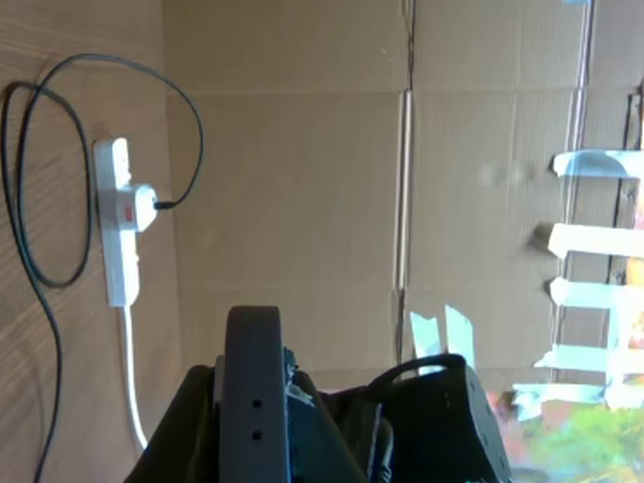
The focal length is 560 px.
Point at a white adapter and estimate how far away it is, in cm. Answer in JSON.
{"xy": [127, 201], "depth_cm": 64.1}
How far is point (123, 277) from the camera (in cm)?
68.0
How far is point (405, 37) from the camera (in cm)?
97.2
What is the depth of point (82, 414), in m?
0.592
